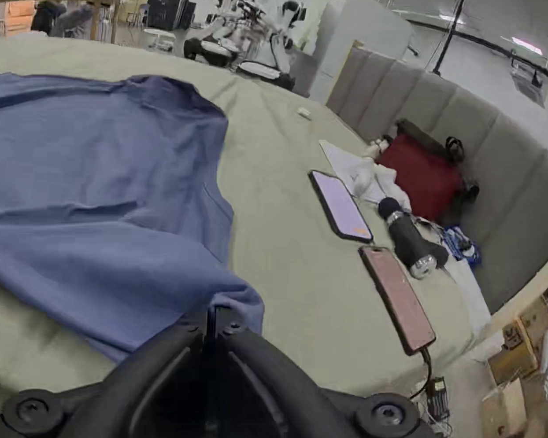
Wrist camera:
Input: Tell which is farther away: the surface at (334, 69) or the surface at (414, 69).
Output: The surface at (334, 69)
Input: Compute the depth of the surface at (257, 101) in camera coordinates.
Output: About 699 mm
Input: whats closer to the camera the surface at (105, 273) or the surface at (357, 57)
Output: The surface at (105, 273)
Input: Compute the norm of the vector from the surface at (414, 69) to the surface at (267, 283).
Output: About 872 mm
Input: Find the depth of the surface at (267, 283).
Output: About 239 mm
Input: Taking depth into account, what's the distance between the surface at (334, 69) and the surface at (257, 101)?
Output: About 2659 mm
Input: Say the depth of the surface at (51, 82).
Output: About 306 mm
